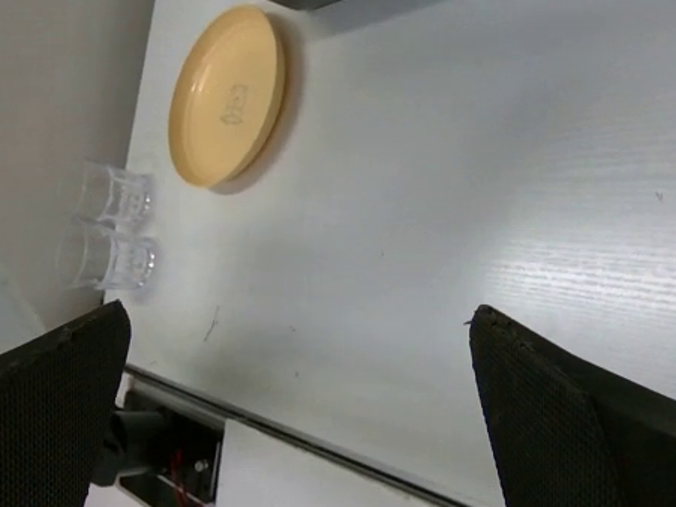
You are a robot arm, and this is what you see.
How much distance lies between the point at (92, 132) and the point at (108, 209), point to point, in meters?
About 0.191m.
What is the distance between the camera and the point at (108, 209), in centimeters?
About 70.2cm.
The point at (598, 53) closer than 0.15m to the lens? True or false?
False.
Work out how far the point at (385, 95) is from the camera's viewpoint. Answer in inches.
About 19.1in.
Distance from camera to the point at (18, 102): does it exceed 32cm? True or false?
True.
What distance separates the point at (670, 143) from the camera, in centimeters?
About 32.8cm.
